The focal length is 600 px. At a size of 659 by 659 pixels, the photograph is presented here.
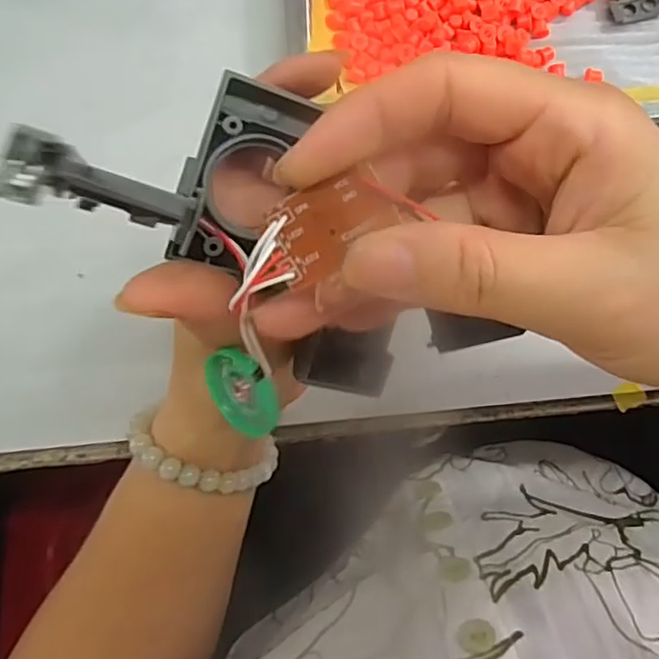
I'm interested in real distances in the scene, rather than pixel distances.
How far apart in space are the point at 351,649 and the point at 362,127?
0.190 meters

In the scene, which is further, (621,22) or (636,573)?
(621,22)

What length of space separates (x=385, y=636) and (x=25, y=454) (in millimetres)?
186

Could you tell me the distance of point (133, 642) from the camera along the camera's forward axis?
0.273 meters

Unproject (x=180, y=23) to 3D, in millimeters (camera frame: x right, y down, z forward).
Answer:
(-75, -157, 306)

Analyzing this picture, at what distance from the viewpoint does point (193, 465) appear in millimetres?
244

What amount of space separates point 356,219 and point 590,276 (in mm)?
51

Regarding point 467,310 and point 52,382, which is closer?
point 467,310

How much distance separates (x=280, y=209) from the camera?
13.2 cm

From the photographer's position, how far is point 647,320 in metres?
0.115

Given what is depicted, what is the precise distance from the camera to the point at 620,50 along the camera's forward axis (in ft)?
0.923

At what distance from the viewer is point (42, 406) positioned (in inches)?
13.44

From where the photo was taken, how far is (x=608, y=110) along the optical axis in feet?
0.371

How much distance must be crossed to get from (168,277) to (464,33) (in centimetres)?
21.6

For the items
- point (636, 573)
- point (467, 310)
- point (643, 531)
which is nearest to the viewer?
point (467, 310)

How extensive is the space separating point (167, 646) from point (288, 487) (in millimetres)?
199

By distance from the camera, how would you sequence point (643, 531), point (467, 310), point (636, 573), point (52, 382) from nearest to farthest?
point (467, 310) < point (636, 573) < point (643, 531) < point (52, 382)

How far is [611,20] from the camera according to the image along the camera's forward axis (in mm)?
282

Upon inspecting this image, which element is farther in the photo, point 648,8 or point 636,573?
point 648,8

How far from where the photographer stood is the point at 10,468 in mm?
321

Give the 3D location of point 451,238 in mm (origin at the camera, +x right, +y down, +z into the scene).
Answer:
(26, -19, 122)

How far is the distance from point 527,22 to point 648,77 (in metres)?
0.072

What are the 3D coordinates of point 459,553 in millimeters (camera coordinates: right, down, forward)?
(56, 91, 263)
